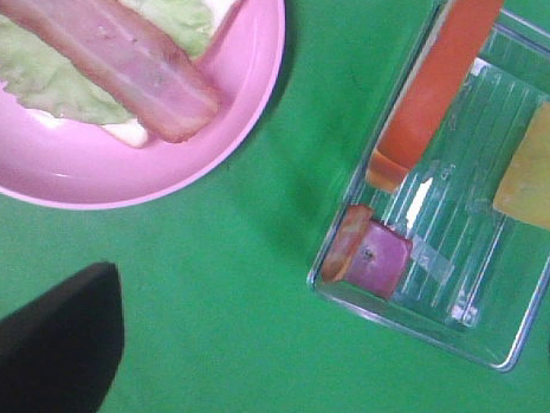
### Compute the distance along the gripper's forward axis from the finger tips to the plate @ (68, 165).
21.3 centimeters

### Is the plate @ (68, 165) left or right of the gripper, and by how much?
left 15.0 centimeters

